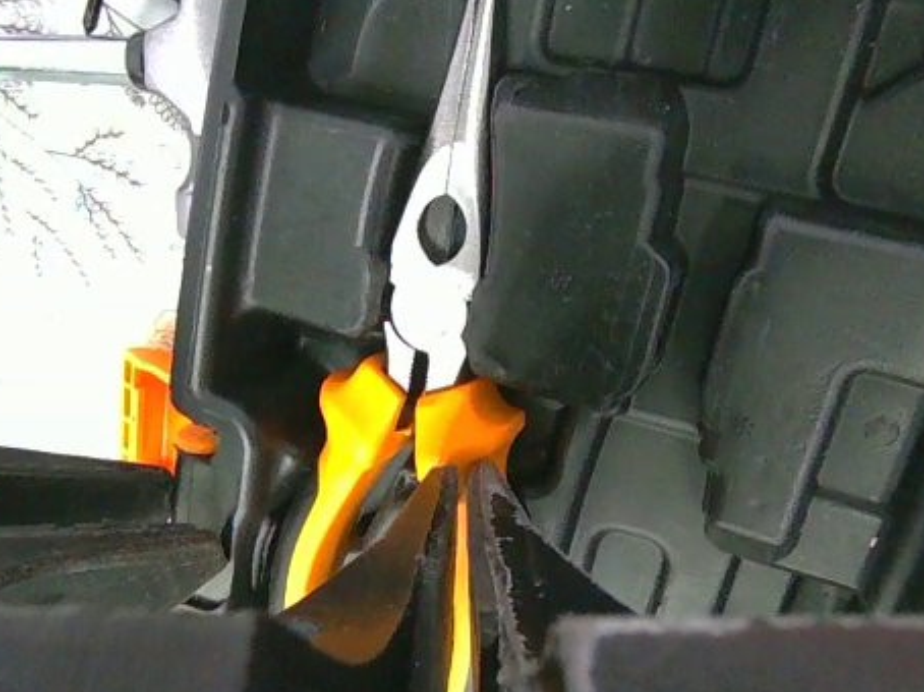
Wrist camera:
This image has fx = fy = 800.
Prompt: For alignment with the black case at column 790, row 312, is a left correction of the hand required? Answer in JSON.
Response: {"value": false}

